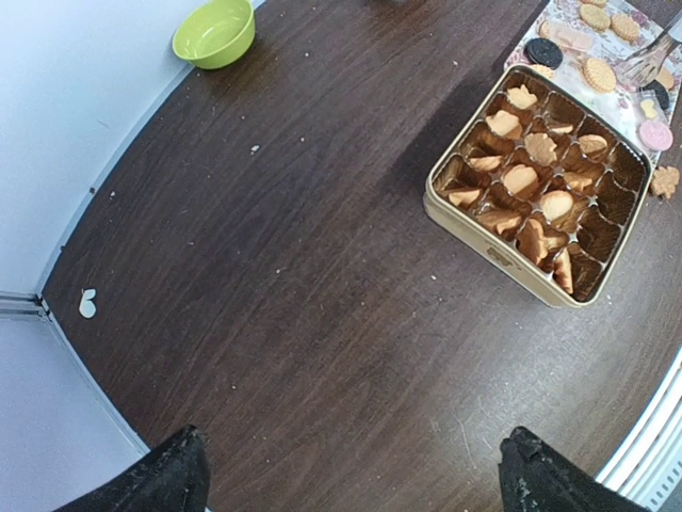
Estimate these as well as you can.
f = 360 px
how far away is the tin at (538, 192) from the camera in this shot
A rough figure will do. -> 0.29 metres
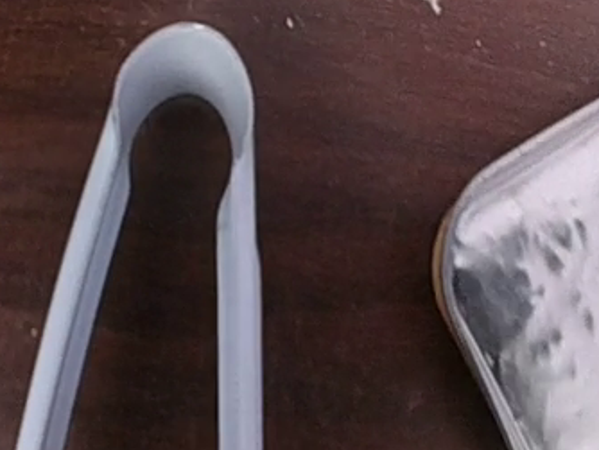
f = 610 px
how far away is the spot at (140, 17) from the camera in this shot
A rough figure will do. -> 0.12 metres
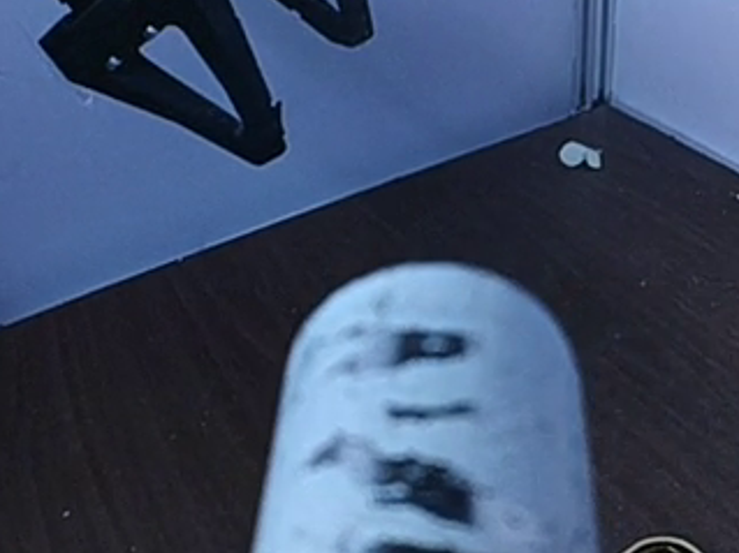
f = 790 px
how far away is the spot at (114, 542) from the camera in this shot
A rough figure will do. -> 0.40 metres
